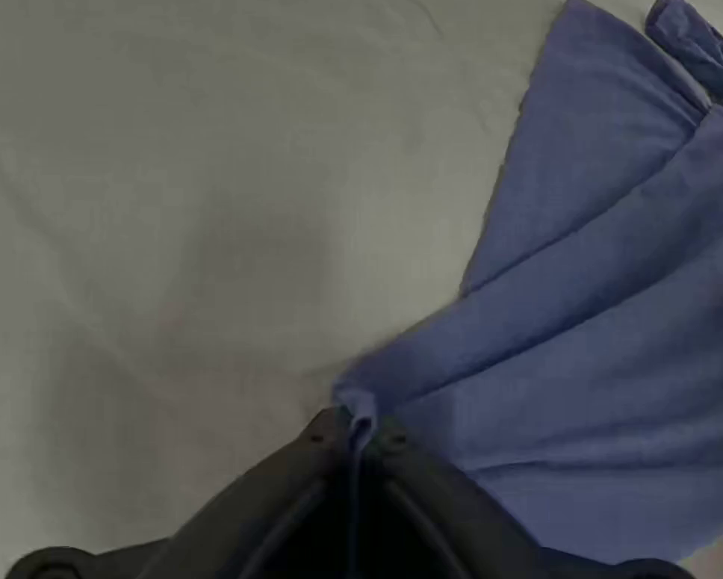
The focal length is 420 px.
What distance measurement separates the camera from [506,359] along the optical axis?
0.498ft

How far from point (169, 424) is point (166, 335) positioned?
28 mm

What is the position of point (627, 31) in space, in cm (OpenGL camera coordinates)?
(21.2, 19.6, -24.7)

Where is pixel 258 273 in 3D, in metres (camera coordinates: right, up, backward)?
(-0.035, 0.005, -0.139)

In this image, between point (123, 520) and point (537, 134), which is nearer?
point (123, 520)

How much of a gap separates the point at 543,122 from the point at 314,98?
0.389ft

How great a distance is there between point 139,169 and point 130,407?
0.089m

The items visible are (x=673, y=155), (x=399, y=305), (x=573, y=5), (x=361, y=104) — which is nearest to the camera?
(x=399, y=305)

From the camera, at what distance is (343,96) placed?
17.7 centimetres

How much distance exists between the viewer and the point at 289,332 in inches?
5.28

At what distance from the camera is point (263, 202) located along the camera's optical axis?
0.491 ft

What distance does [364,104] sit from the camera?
0.176 meters

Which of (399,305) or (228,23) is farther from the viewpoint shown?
(228,23)

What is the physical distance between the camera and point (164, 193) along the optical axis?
5.68 inches

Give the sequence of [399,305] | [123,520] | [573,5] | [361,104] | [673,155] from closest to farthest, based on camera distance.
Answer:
[123,520], [399,305], [361,104], [673,155], [573,5]

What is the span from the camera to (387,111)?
177 millimetres

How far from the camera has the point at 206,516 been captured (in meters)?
0.067

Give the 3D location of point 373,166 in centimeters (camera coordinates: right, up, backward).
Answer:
(0.5, 4.8, -16.3)

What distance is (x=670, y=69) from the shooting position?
0.243 meters

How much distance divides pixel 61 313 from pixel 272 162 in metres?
0.097

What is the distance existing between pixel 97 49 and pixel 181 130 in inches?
3.43

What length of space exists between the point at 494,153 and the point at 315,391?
0.130 m

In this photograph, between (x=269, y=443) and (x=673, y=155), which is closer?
(x=269, y=443)
